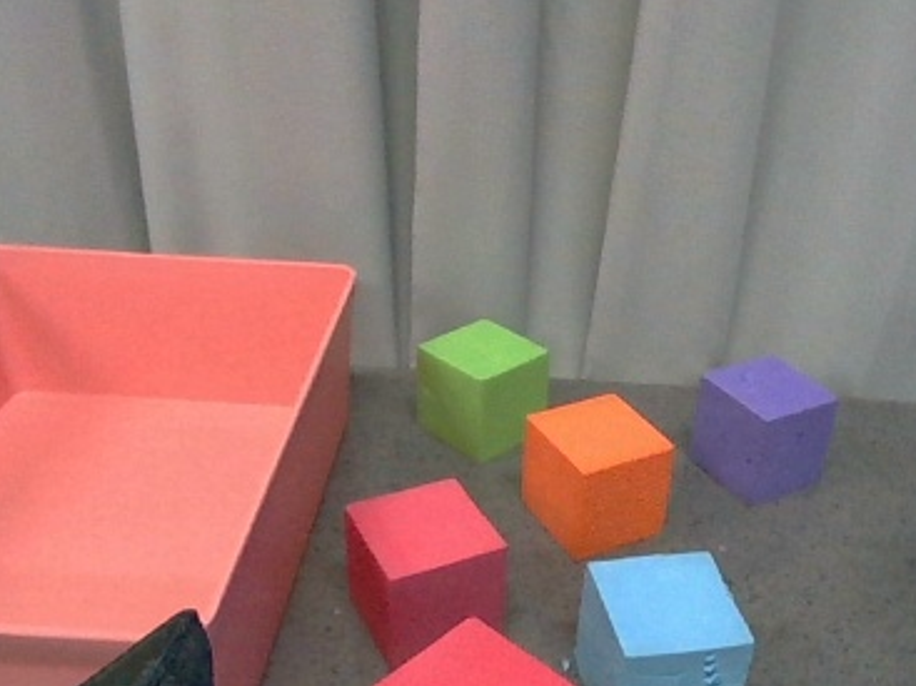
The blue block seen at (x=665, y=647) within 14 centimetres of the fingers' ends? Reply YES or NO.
NO
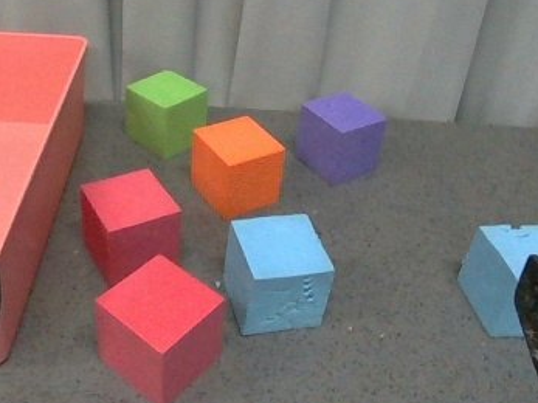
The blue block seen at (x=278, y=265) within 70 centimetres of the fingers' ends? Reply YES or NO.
YES
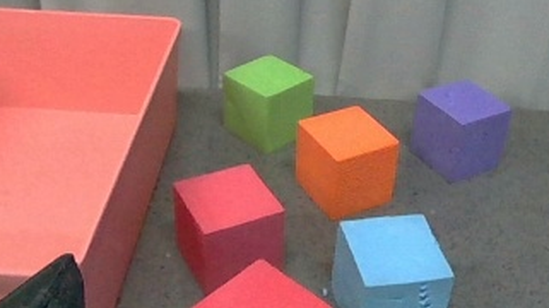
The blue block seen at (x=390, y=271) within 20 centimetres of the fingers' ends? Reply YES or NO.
NO
